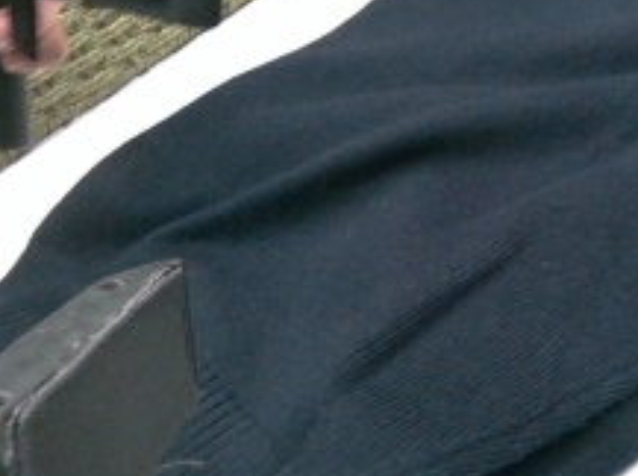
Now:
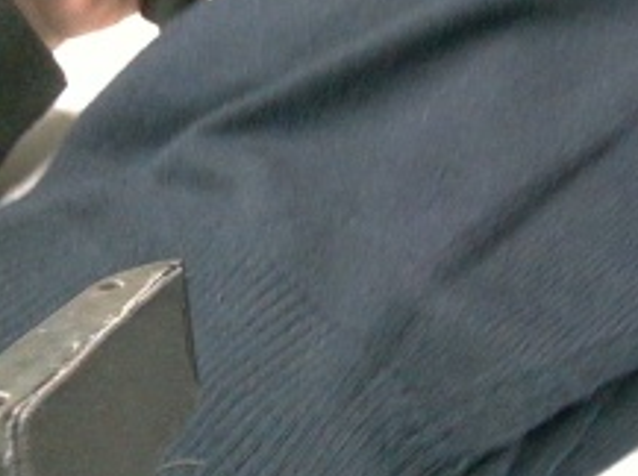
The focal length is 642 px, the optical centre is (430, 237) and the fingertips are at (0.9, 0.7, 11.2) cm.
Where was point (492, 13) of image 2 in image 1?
[411, 146]
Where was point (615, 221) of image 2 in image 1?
[496, 337]
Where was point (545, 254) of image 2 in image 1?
[432, 365]
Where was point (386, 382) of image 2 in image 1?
out of view
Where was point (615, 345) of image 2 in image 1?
[485, 447]
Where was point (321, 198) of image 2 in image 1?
[256, 305]
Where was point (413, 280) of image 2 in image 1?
[318, 386]
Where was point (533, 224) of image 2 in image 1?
[425, 339]
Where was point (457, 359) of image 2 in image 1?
[345, 458]
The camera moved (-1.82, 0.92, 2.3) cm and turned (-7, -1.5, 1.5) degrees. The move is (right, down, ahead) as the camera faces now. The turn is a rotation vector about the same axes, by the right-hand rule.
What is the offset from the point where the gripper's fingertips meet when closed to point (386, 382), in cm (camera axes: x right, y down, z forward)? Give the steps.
Match in image 1: out of view, so can't triangulate
Depth by eye ≈ 14.4 cm
Right of the camera = (x − centre x) × depth / focal length = (386 − 430) × 14.4 / 642 = -1.0 cm
Down from the camera = (y − centre y) × depth / focal length = (382 − 237) × 14.4 / 642 = 3.3 cm
Offset = (right, down, depth) − fingertips = (-1.0, 3.3, 14.4) − (0.9, 0.7, 11.2) = (-1.9, 2.6, 3.2) cm
Between the fingers? no
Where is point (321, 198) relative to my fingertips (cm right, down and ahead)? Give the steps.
Match in image 1: (256, 305)
Lens distortion: small
Without the rotation = (256, 305) rotated by (7, 1.5, -1.5) degrees = (276, 230)
Disparity in x = 276 − 321 = -45 px
Pixels from centre = 276 − 430 = -154 px
Depth = (focal length × move right − pixels from centre × move ahead) / disparity = (642 × (-1.82) − (-154) × 2.3) / (-45) = (-1168.44 − (-354.2)) / (-45) = -814.24 / (-45) = 18.1 cm
Right of the camera = (x − centre x) × depth / focal length = (321 − 430) × 18.1 / 642 = -3.1 cm
Down from the camera = (y − centre y) × depth / focal length = (198 − 237) × 18.1 / 642 = -1.1 cm
Offset = (right, down, depth) − fingertips = (-3.1, -1.1, 18.1) − (0.9, 0.7, 11.2) = (-4.0, -1.8, 6.9) cm
Between the fingers? no
